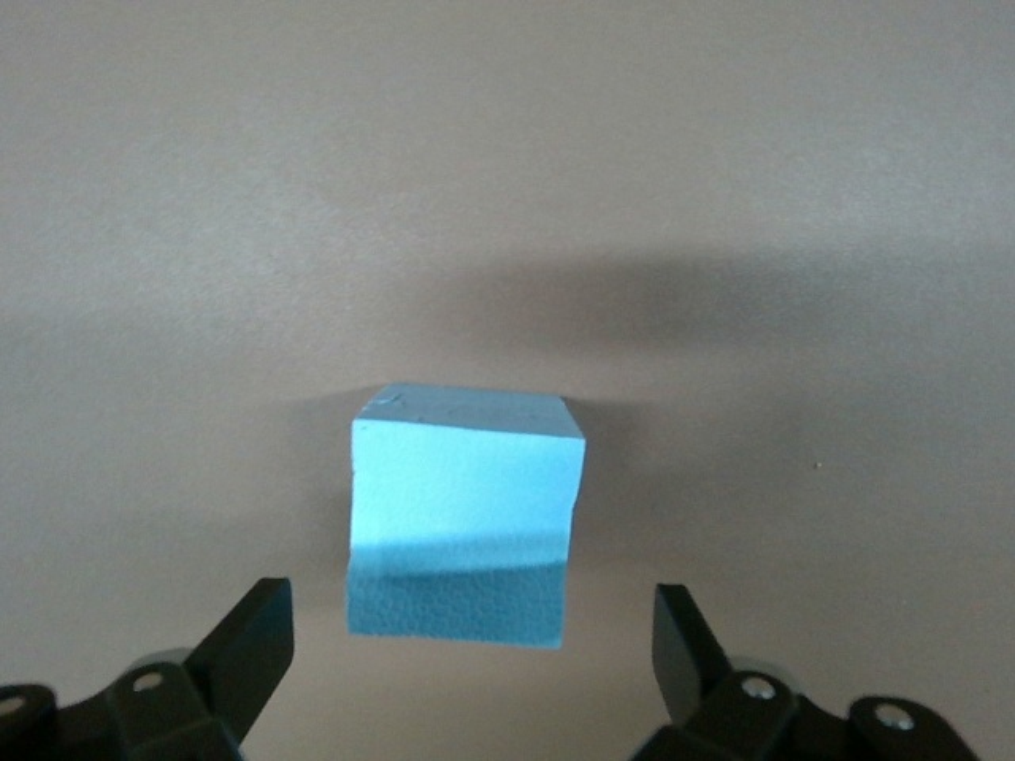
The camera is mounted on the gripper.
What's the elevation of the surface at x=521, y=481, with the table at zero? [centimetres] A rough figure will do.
Its height is 6 cm.
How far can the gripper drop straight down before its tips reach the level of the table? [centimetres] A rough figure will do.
I'd estimate 6 cm.
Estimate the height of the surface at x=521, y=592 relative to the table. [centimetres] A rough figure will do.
It's 6 cm up.
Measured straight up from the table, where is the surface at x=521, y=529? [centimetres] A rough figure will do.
It's 6 cm up.
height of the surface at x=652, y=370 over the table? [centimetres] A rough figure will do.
It's 0 cm up.
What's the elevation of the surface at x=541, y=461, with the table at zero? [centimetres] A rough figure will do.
Its height is 6 cm.
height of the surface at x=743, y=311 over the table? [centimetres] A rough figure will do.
Its height is 0 cm.
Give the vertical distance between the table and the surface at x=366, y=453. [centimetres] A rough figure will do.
Its height is 6 cm.
